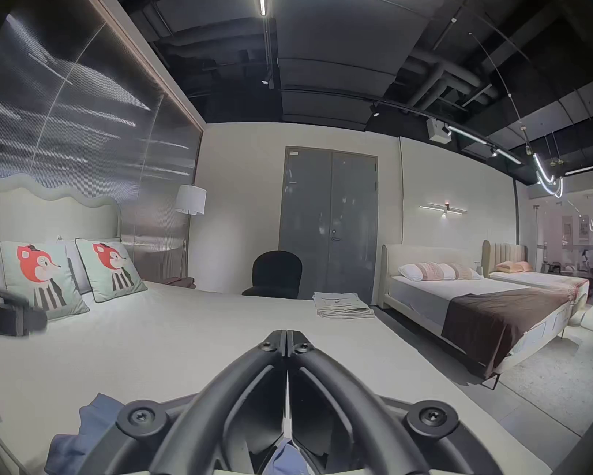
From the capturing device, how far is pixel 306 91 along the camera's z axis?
219.9 centimetres

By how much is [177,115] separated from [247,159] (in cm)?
120.7

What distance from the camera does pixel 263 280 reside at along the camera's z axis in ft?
6.364

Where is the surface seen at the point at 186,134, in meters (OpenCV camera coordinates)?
(-1.551, -1.464, 2.456)

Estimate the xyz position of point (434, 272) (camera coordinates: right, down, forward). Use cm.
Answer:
(185.3, 45.4, 236.9)

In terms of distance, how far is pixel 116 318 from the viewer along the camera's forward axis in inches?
24.46

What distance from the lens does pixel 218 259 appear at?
2.801 m

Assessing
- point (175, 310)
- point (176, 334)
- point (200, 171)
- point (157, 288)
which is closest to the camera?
point (176, 334)

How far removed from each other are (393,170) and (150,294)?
3.439 metres

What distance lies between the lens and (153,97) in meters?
1.548

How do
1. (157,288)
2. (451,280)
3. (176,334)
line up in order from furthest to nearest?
(451,280), (157,288), (176,334)

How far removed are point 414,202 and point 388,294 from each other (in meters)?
1.506

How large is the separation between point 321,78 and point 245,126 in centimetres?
146.7

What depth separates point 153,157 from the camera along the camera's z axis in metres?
1.822

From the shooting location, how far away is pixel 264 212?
2.892 metres

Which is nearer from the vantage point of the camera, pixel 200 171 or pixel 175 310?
pixel 175 310

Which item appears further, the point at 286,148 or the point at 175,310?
the point at 286,148

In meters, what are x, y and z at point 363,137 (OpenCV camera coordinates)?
(1.087, -1.610, 3.004)

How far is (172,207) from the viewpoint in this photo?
2.353 metres

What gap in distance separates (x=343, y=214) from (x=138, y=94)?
294.8cm

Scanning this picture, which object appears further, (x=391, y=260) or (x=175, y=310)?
(x=391, y=260)

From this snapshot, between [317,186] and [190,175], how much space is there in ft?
6.211

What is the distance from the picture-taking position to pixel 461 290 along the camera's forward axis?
1583 millimetres
